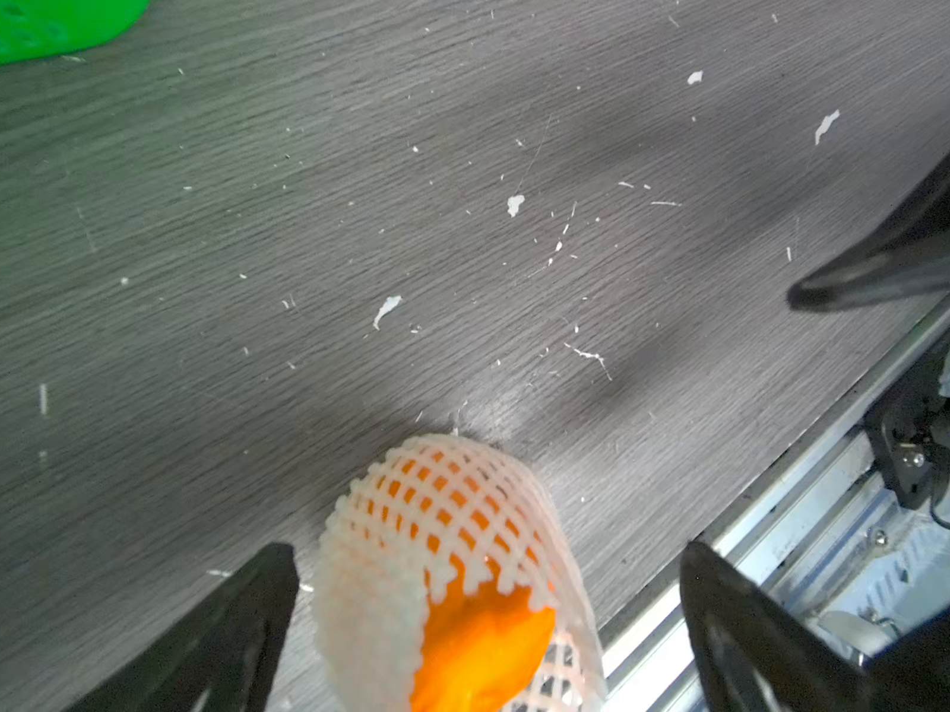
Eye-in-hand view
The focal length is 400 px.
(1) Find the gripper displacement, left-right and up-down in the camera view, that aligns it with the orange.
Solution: 0.2 cm right; 2.3 cm down
